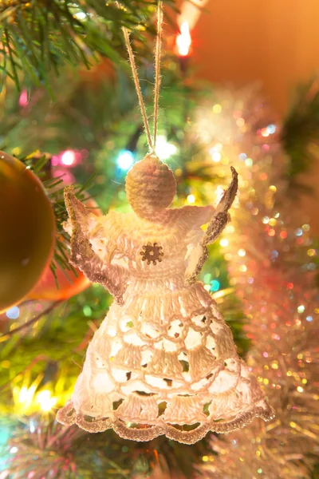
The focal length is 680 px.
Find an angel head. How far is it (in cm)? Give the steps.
Position in the image: (150, 187)
Edges: (148, 219), (152, 153)
Size in the image = √((152 − 148)² + (219 − 153)²) = 66 px
Physical size ≈ 2.3 cm
Depth = focal length × physical size / size in the image = 680 × 2.3 / 66 = 23.7 cm
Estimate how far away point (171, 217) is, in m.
0.253
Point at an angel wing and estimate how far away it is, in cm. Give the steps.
Position in the image: (85, 250)
Edges: (64, 189), (119, 303)
Size in the image = √((119 − 64)² + (303 − 189)²) = 127 px
Physical size ≈ 4.4 cm
Depth = focal length × physical size / size in the image = 680 × 4.4 / 127 = 23.6 cm
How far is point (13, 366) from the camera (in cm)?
33.2
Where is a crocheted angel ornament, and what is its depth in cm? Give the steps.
Position in the image: (157, 319)
Edges: (135, 164), (176, 439)
Size in the image = √((176 − 135)² + (439 − 164)²) = 278 px
Physical size ≈ 10.0 cm
Depth = focal length × physical size / size in the image = 680 × 10.0 / 278 = 24.5 cm
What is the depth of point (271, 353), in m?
0.313
